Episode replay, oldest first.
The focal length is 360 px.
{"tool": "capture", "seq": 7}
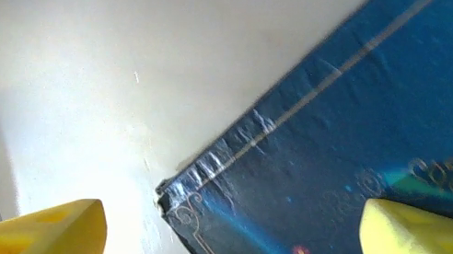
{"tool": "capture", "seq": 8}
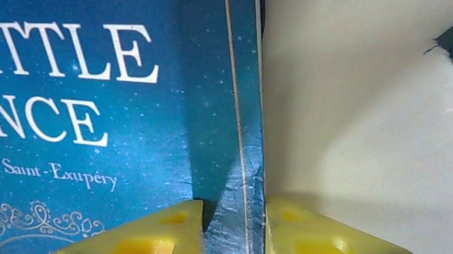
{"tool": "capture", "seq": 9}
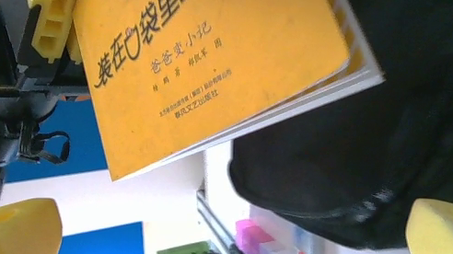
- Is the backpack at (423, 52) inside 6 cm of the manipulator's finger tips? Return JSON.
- {"result": false}
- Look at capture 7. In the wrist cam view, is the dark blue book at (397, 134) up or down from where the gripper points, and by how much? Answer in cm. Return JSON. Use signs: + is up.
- {"up_cm": 2.4}
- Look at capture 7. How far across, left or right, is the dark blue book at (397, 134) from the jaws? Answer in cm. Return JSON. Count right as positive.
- {"right_cm": 3.9}
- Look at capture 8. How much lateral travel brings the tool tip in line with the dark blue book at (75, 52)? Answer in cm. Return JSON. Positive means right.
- {"right_cm": -3.4}
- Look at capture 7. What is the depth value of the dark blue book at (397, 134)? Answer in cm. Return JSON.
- {"result_cm": 8.6}
